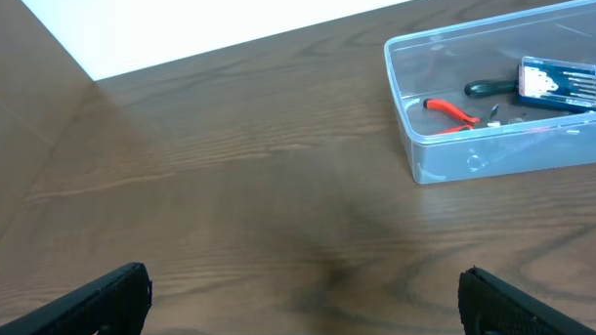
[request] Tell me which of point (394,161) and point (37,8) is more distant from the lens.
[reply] Point (37,8) is farther.
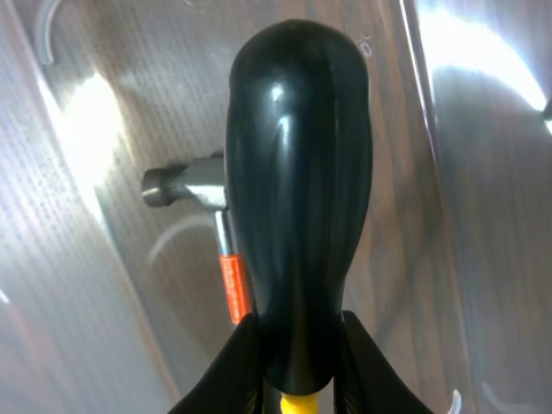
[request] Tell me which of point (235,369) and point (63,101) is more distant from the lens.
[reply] Point (63,101) is farther.
